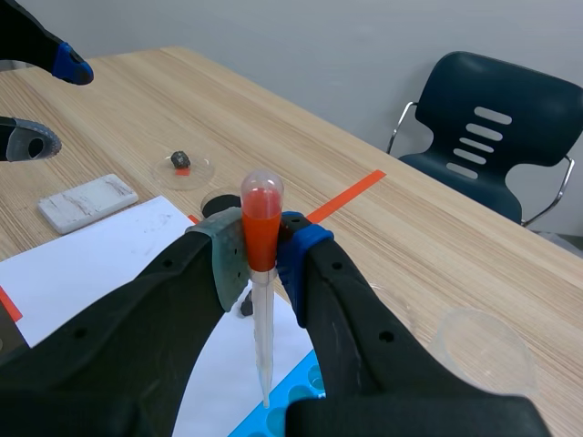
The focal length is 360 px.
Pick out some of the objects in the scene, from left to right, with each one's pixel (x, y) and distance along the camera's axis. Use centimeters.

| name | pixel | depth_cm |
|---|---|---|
| orange tape strip | [15, 315] | 34.0 |
| white paper sheet | [50, 283] | 37.0 |
| white rectangular block | [78, 207] | 43.9 |
| dark gray rock | [179, 160] | 53.9 |
| clear petri dish | [200, 171] | 55.1 |
| clear petri dish | [218, 200] | 50.5 |
| blue tube rack | [304, 381] | 32.0 |
| orange tape strip | [336, 203] | 54.9 |
| clear petri dish | [400, 308] | 42.1 |
| clear petri dish | [476, 346] | 30.2 |
| dark blue chair | [486, 116] | 110.3 |

